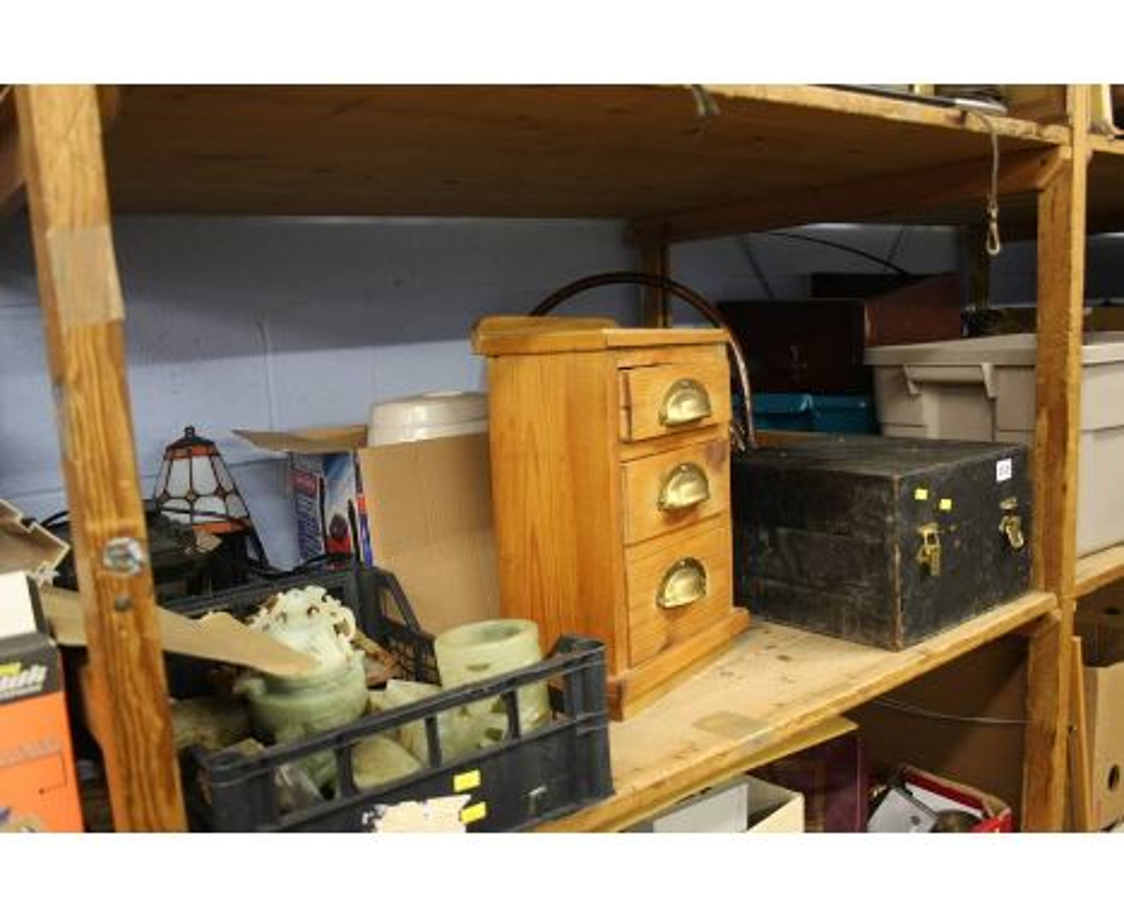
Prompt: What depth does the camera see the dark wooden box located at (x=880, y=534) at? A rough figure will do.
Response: Around 2.0 m.

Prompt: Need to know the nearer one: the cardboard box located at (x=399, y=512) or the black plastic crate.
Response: The black plastic crate, it seems.

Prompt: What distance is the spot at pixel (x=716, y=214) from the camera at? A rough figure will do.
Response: Depth: 2.6 m.

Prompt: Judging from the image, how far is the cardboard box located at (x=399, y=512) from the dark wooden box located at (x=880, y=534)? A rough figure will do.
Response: roughly 0.6 m

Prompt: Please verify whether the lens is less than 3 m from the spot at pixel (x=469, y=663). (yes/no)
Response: Yes.

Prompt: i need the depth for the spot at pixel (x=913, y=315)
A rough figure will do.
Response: It's about 2.7 m away.

